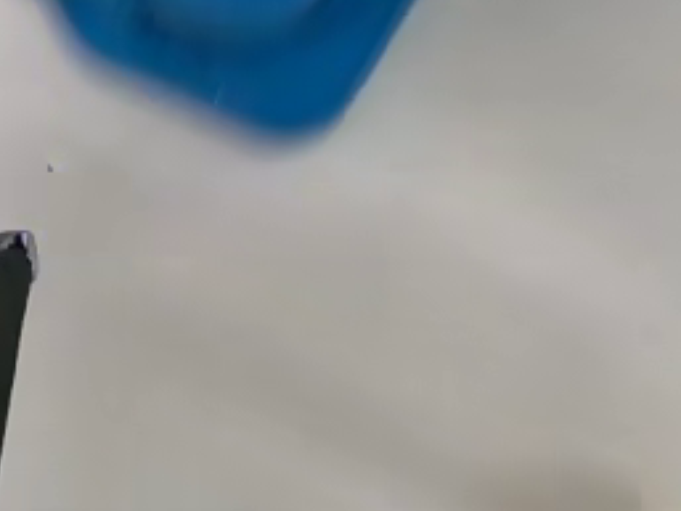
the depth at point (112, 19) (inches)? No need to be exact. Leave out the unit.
9
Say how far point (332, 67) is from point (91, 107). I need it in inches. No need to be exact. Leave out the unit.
2
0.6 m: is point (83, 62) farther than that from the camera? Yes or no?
No.
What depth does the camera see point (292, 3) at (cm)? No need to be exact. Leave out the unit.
19
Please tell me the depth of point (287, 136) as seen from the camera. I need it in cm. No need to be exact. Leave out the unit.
23
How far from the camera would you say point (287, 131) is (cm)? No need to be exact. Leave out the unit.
23
